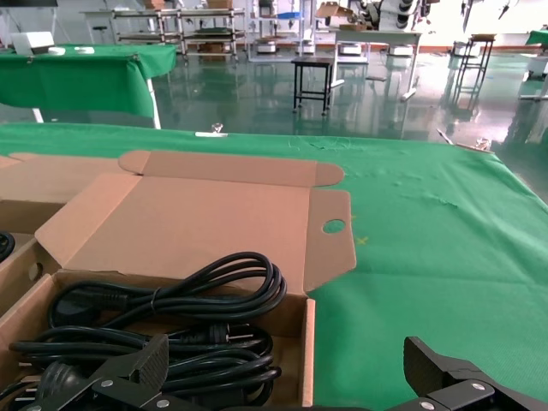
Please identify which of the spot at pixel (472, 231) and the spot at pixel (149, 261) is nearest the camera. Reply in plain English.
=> The spot at pixel (149, 261) is the nearer one.
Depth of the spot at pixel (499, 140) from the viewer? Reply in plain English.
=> 249.9 cm, roughly.
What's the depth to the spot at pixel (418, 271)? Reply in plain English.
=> Its depth is about 37.9 cm.
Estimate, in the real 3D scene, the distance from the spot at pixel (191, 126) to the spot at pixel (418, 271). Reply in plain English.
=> Just about 277.0 cm.
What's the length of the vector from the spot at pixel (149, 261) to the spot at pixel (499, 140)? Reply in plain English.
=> It comes to 288.1 cm.
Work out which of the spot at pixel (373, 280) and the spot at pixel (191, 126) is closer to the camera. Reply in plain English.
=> The spot at pixel (373, 280) is closest.
